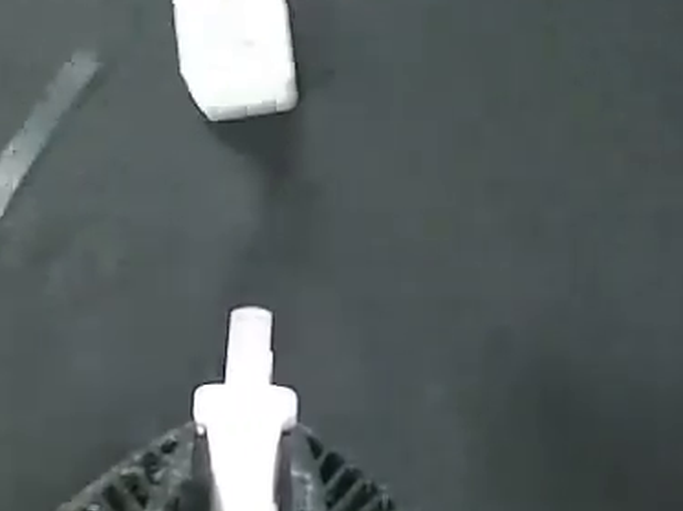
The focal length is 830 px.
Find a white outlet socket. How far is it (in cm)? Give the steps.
Position in the image: (235, 35)
Endpoints: (175, 25), (288, 12)
Size in the image = √((288 - 175)² + (25 - 12)²) = 114 px
Real size ≈ 3.2 cm
Distance = focal length · real size / size in the image = 830 · 3.2 / 114 = 23.3 cm
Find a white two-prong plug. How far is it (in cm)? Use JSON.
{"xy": [242, 502], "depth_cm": 12.2}
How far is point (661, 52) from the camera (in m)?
0.24
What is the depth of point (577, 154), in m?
0.24
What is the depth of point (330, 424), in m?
0.23
